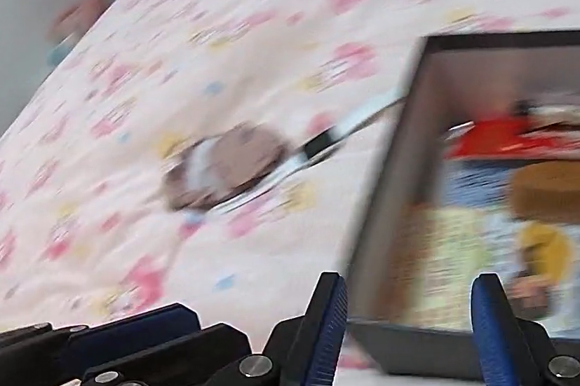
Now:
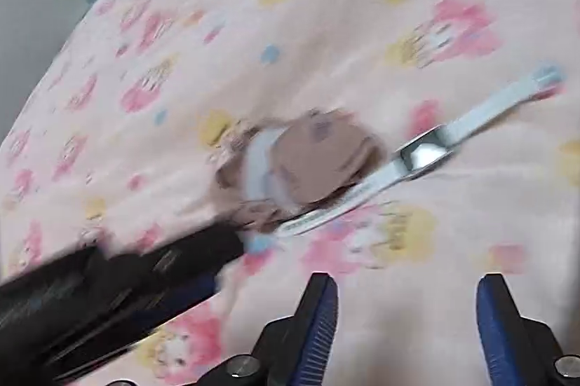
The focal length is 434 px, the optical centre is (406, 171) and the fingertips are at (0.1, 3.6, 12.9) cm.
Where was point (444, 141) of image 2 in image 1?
[333, 137]
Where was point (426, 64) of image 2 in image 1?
[324, 88]
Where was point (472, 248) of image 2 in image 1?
[345, 199]
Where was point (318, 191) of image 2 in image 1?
[241, 177]
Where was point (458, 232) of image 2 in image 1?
[336, 191]
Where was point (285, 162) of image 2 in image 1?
[219, 160]
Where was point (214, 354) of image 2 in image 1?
[155, 298]
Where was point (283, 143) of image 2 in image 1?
[218, 147]
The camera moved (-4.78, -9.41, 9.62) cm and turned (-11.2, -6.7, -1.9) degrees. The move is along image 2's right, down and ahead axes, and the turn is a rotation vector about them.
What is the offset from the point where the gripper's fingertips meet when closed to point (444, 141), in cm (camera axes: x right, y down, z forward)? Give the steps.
Match in image 1: (333, 137)
Lens distortion: small
With the camera's turn undone = (333, 137) rotated by (11.2, 6.7, 1.9) degrees = (386, 48)
Disparity in y = 48 - 141 = -93 px
Pixels from centre = 48 - 171 = -123 px
Depth = (focal length * move down - pixels from centre * move ahead) / disparity = (434 * (-9.41) - (-123) * 9.62) / (-93) = (-4083.94 - (-1183.26)) / (-93) = -2900.68 / (-93) = 31.2 cm
Right of the camera = (x - centre x) * depth / focal length = (444 - 406) * 31.2 / 434 = 2.7 cm
Down from the camera = (y - centre y) * depth / focal length = (141 - 171) * 31.2 / 434 = -2.2 cm
From the fingertips = (right, down, depth) - fingertips = (2.7, -2.2, 31.2) - (0.1, 3.6, 12.9) = (2.6, -5.8, 18.3) cm
Between the fingers? no
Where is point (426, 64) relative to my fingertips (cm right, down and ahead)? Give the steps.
Match in image 1: (324, 88)
Lens distortion: small
With the camera's turn undone = (324, 88) rotated by (11.2, 6.7, 1.9) degrees = (377, -5)
Disparity in y = -5 - 64 = -69 px
Pixels from centre = -5 - 171 = -176 px
Depth = (focal length * move down - pixels from centre * move ahead) / disparity = (434 * (-9.41) - (-176) * 9.62) / (-69) = (-4083.94 - (-1693.12)) / (-69) = -2390.82 / (-69) = 34.6 cm
Right of the camera ≈ 1.6 cm
Down from the camera ≈ -8.8 cm
From the fingertips = (right, down, depth) - fingertips = (1.6, -8.8, 34.6) - (0.1, 3.6, 12.9) = (1.5, -12.4, 21.7) cm
Between the fingers? no
